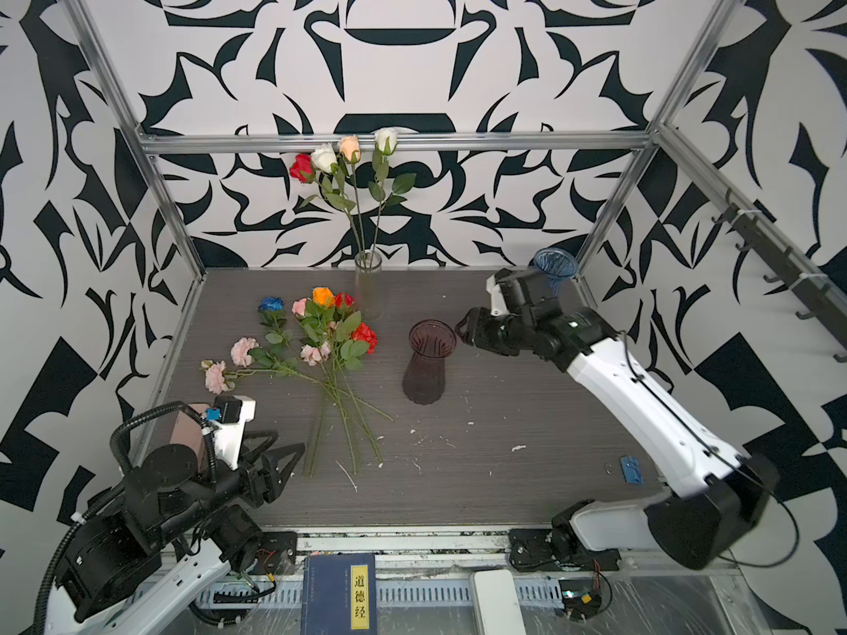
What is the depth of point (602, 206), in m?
1.126
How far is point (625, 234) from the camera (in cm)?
107.9
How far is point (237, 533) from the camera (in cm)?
65.3
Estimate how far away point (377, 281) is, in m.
1.048
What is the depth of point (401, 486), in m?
0.845
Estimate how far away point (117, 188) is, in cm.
89.9
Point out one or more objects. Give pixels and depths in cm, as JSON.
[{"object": "peach rose stem", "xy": [350, 147], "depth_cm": 88.4}, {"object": "white rectangular device", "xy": [496, 600], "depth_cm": 66.4}]
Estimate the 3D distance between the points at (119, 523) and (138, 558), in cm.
5.7
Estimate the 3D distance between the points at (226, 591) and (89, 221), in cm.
76.2
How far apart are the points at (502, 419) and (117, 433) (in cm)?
78.6
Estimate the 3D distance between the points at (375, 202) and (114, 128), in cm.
60.6
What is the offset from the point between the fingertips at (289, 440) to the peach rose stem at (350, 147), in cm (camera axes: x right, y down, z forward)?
8.1, -56.2, 25.7
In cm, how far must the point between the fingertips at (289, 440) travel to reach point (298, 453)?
4.0
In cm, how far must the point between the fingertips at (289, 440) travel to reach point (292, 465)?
5.2
